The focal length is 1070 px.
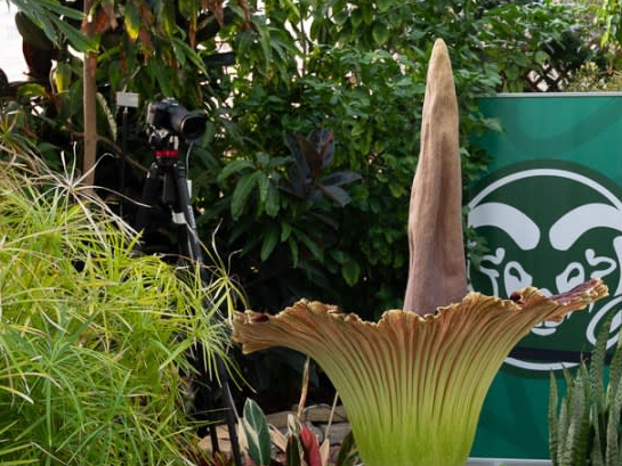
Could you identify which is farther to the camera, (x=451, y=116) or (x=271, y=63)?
(x=271, y=63)

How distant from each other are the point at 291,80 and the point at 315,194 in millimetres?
649

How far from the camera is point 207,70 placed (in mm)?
4601

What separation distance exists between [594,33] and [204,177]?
4.22 m

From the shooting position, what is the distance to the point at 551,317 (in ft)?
8.26

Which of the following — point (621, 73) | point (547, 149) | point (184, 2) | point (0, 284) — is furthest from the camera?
point (621, 73)

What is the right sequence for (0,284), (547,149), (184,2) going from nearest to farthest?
(0,284), (184,2), (547,149)

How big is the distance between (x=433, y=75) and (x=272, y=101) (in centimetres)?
238

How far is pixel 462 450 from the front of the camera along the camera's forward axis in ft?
8.39

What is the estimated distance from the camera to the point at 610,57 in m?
7.27

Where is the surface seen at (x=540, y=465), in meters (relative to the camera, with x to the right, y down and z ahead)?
(1.07, 1.09, 4.94)

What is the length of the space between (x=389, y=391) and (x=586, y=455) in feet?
2.92

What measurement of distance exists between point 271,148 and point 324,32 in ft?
2.45

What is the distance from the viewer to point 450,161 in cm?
262

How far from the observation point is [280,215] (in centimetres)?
470

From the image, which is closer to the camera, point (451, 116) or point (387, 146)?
point (451, 116)

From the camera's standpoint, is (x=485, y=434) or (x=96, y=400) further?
(x=485, y=434)

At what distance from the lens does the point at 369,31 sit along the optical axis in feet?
17.1

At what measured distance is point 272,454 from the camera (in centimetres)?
380

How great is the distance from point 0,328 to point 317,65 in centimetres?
337

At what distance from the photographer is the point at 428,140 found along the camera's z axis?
8.64ft

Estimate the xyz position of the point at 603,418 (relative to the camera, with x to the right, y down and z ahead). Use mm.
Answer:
(833, 530, 3006)

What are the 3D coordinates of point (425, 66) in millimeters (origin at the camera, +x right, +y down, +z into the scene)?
(550, -801, 5175)
